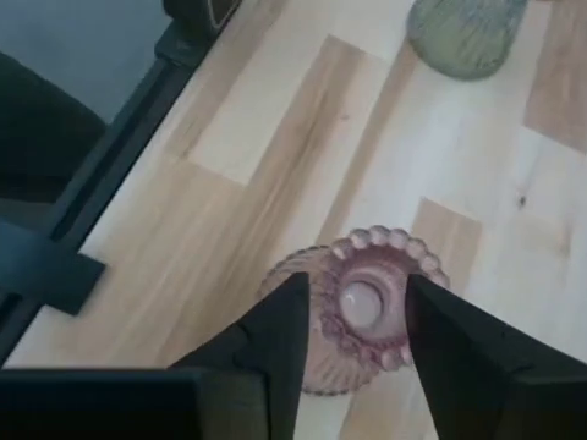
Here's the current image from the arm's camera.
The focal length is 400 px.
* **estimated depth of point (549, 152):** 22.0 centimeters.
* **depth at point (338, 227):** 19.5 centimeters.
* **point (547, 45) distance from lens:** 24.3 centimeters.
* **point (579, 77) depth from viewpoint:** 23.8 centimeters.
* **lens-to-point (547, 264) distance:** 20.0 centimeters.
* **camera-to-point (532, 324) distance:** 19.0 centimeters.
